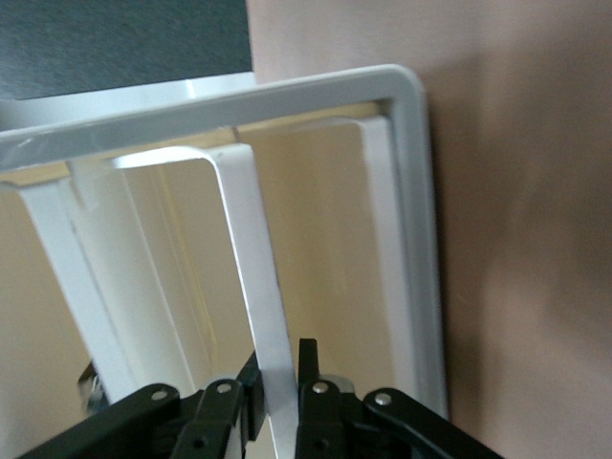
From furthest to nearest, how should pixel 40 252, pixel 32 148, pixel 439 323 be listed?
1. pixel 439 323
2. pixel 40 252
3. pixel 32 148

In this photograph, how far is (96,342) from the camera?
0.513 feet

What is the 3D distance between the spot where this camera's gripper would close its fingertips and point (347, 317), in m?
0.105

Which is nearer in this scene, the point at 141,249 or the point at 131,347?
the point at 131,347

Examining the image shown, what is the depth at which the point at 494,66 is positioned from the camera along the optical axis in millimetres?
125

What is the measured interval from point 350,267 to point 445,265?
0.065 meters

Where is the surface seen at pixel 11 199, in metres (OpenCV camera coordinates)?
(-0.122, -0.014, 0.151)

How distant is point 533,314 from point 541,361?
0.70 inches

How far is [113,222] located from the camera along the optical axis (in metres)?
0.183

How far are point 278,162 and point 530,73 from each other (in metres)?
0.175

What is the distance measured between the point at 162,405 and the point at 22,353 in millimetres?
119

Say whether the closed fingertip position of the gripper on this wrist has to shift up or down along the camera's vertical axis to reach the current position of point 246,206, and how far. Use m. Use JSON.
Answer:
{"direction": "up", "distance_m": 0.071}

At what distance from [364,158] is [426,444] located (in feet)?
0.378

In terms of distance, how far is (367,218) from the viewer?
0.183m

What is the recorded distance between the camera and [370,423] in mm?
107

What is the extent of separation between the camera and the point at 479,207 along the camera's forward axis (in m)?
0.147

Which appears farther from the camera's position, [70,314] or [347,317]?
[347,317]

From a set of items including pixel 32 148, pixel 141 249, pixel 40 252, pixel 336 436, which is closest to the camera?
pixel 336 436

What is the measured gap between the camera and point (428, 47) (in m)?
0.156

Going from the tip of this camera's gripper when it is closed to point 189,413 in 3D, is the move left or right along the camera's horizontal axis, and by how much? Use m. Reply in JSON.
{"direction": "left", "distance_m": 0.025}

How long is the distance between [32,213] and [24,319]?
0.216ft

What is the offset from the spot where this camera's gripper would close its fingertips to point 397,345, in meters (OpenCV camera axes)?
(0.055, -0.005, 0.024)

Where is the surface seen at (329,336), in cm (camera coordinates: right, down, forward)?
(1.7, 8.4, 30.5)

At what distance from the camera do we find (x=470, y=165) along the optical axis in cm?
14.7

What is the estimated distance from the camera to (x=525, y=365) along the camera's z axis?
0.461 ft

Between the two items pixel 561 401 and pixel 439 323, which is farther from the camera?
pixel 439 323

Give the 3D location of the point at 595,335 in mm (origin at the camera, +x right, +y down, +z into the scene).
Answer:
(86, 30, 110)
